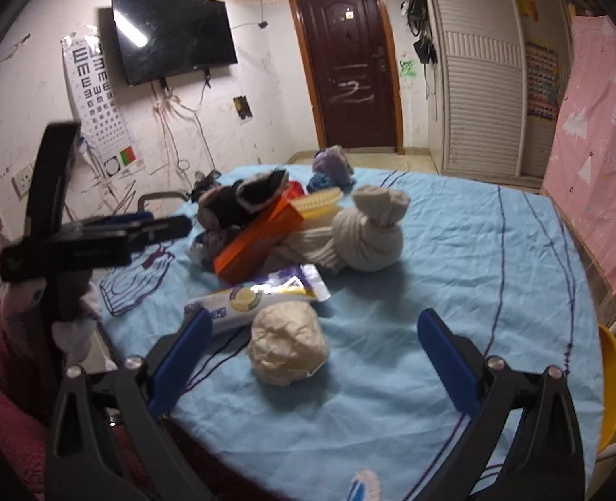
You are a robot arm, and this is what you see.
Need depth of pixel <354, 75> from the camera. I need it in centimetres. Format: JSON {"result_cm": 197.7}
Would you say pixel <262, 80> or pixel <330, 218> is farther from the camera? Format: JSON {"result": "pixel <262, 80>"}
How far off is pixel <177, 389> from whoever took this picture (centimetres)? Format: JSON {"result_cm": 7.1}
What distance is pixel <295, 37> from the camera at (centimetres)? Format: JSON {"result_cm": 177.9}
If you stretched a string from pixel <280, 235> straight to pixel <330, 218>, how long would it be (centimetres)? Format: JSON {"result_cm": 5.1}
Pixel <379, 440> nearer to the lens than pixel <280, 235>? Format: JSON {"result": true}
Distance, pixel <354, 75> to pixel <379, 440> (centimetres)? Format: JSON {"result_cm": 265.0}
